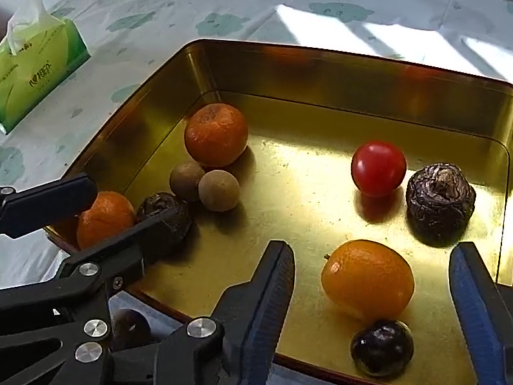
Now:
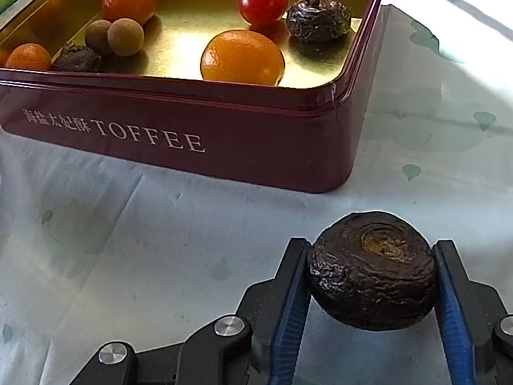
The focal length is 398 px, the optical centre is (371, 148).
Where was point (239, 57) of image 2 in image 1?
[369, 279]
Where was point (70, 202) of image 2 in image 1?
out of view
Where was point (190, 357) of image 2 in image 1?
on the gripper
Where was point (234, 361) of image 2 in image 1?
on the gripper
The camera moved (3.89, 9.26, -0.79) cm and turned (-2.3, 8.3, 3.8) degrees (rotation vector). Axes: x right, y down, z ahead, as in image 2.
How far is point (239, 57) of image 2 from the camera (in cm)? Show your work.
Same point in image 1: (369, 279)
Lens distortion: too large to triangulate
Depth ≈ 17.0 cm
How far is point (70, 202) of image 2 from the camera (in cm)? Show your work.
Same point in image 1: out of view, so can't triangulate
Depth ≈ 14.4 cm
